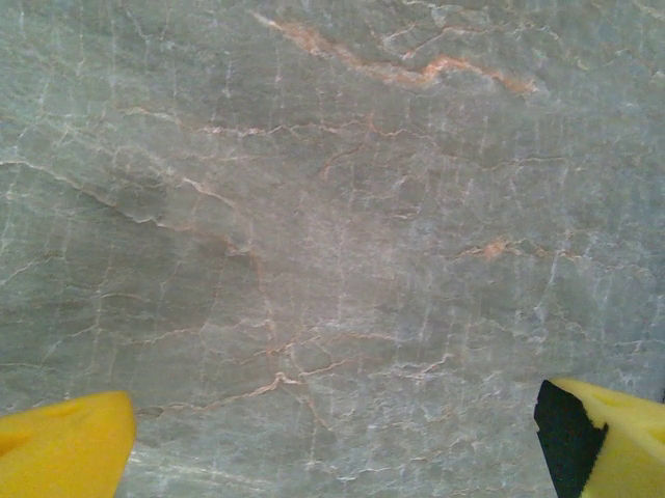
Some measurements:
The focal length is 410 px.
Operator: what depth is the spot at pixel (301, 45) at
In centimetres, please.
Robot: 18.7
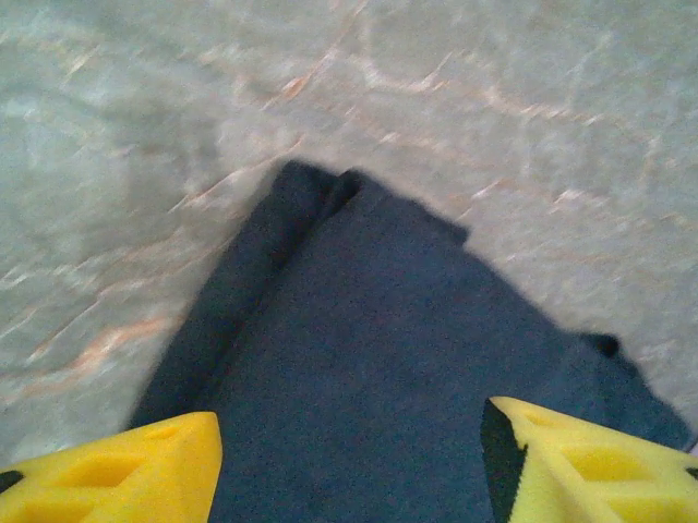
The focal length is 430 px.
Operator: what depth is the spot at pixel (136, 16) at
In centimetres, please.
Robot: 13.1
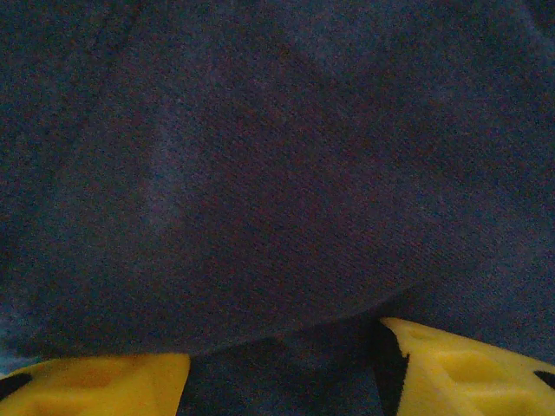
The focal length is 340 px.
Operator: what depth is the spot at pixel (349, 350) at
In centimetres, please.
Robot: 9.2
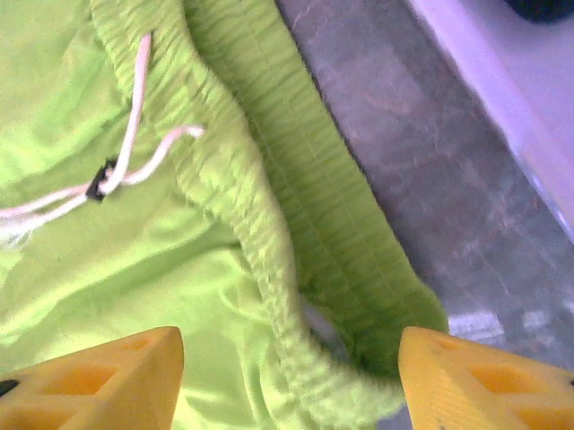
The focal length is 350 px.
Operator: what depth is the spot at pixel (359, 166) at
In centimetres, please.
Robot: 15.6
